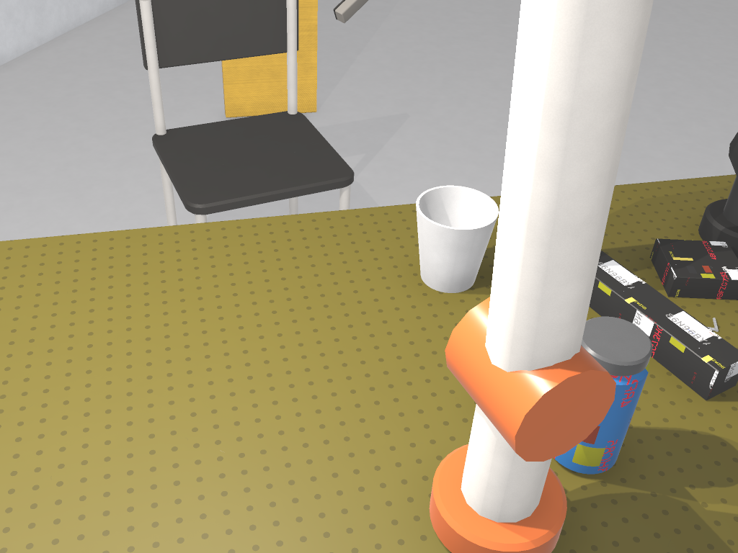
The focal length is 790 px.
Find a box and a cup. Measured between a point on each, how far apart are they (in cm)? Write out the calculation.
Box: pixel (696, 268), depth: about 87.2 cm
Cup: pixel (450, 245), depth: about 81.3 cm
Offset in the image plane: about 27.9 cm
Depth offset = 87.2 - 81.3 = 5.9 cm
Straight-line distance = sqrt(offset in the image plane^2 + depth offset^2) = sqrt(27.9^2 + 5.9^2) = 28.5 cm
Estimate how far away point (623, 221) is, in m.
0.997
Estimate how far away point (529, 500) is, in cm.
57.7
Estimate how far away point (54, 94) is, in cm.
334.4
